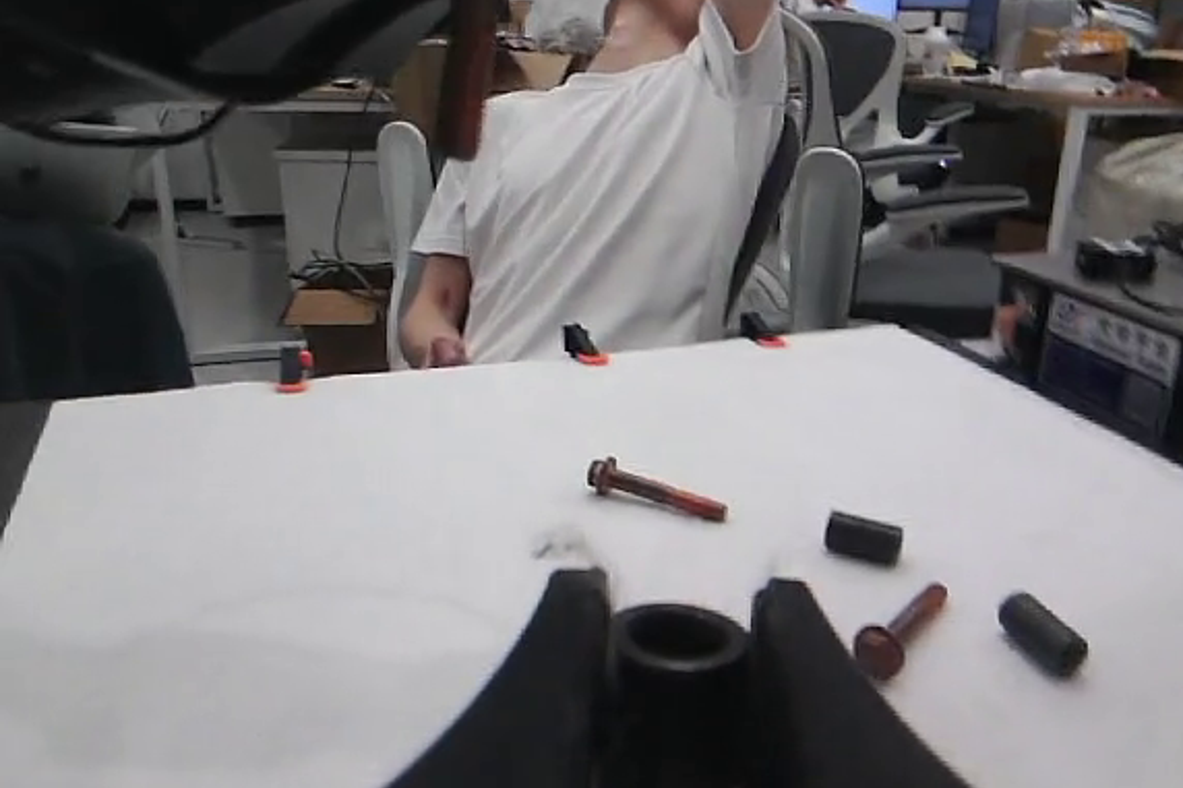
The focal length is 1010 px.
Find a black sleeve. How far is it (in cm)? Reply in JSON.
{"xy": [673, 760], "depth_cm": 10.7}
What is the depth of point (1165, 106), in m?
3.022
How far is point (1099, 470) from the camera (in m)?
0.565
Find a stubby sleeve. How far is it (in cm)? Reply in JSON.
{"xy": [863, 536], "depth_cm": 45.8}
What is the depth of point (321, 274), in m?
2.394
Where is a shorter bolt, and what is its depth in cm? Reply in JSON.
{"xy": [900, 631], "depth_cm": 39.2}
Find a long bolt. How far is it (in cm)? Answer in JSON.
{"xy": [656, 487], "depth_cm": 50.0}
